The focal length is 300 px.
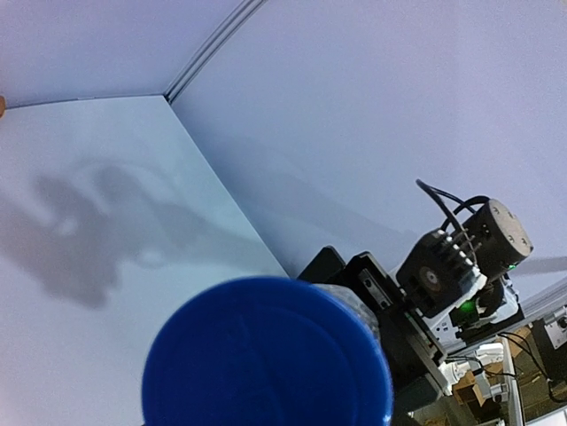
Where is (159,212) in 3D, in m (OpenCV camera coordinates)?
(-0.234, 0.008, 0.545)

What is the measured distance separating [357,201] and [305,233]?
0.523ft

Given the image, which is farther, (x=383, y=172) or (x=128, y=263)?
(x=383, y=172)

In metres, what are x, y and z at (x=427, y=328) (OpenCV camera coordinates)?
(0.098, 0.081, 0.176)

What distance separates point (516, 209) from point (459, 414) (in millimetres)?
4250

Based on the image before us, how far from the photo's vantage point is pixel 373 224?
0.679 metres

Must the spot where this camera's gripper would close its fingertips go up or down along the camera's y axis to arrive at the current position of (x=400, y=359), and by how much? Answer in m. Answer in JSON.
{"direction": "down", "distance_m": 0.041}

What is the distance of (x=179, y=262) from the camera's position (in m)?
0.523

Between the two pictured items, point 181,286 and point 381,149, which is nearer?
point 181,286

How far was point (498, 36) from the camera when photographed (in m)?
0.446

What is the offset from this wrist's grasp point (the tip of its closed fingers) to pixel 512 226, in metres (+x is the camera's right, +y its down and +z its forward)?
(0.186, -0.038, 0.101)

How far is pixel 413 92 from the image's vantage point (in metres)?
0.560

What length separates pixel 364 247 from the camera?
0.706 m

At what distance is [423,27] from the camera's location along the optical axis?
0.506 meters

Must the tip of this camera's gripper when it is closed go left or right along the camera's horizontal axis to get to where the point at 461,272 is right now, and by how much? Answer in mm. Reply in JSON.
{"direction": "right", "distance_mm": 87}

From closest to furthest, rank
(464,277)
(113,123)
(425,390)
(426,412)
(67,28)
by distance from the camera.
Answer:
1. (464,277)
2. (425,390)
3. (67,28)
4. (113,123)
5. (426,412)

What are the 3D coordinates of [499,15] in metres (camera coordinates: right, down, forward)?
(0.459, -0.406, 0.428)

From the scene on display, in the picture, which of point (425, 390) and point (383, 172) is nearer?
point (425, 390)

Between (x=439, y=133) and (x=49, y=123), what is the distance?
0.774m

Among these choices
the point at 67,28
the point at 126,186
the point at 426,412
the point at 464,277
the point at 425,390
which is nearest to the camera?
the point at 464,277

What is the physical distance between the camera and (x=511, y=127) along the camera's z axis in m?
0.494

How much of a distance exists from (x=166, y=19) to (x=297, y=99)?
1.119ft

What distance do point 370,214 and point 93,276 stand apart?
0.574 meters

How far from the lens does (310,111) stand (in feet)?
2.156

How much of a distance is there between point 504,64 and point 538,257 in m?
0.452

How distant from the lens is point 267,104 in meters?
0.690

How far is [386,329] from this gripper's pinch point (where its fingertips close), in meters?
0.104
